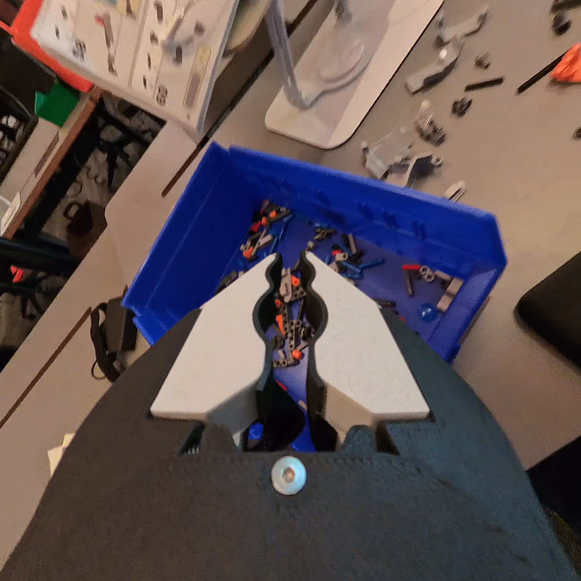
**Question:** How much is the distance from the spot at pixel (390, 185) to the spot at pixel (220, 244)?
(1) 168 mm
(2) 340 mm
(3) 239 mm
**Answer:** (3)

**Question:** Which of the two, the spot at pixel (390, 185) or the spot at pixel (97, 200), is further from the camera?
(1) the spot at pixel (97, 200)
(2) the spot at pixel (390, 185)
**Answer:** (1)

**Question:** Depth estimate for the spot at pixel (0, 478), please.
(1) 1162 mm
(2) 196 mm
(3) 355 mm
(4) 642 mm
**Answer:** (4)

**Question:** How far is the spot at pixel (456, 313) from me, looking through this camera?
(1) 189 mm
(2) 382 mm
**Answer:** (1)

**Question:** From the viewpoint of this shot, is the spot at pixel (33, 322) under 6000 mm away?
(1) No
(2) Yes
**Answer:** (2)

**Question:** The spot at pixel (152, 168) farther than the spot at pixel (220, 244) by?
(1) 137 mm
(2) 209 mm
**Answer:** (2)

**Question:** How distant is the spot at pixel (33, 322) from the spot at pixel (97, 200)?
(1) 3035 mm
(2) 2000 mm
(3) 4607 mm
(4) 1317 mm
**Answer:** (4)

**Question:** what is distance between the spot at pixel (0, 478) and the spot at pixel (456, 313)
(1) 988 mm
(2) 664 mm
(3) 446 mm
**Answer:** (1)

